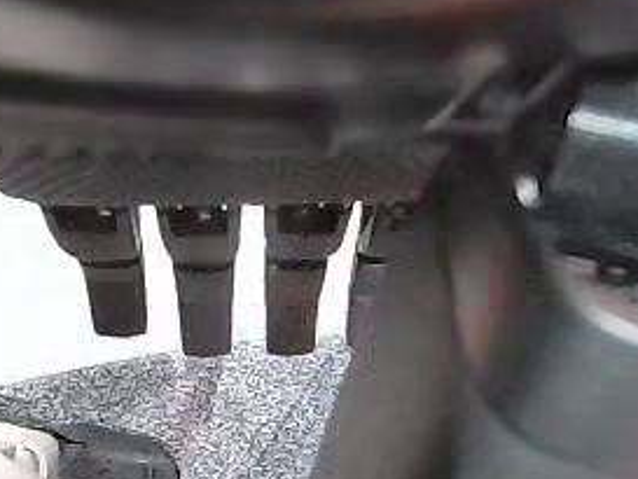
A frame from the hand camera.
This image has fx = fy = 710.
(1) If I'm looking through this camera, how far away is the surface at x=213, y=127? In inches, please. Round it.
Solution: It's about 3 in away.
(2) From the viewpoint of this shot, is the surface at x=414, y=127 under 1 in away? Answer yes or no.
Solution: No
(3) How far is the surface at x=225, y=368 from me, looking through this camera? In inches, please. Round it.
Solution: Its depth is about 24 in.
